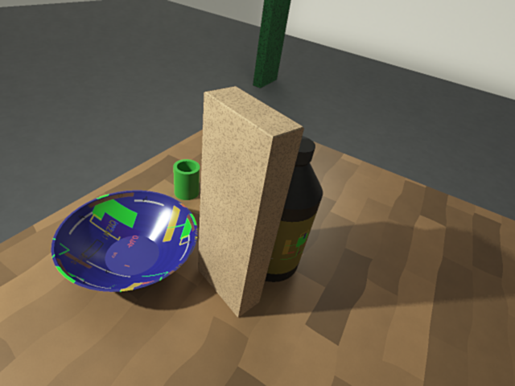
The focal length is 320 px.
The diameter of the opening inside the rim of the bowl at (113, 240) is 0.14 m.
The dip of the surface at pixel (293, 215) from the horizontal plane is 90°.
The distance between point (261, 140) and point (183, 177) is 0.24 m.
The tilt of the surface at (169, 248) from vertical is 54°.
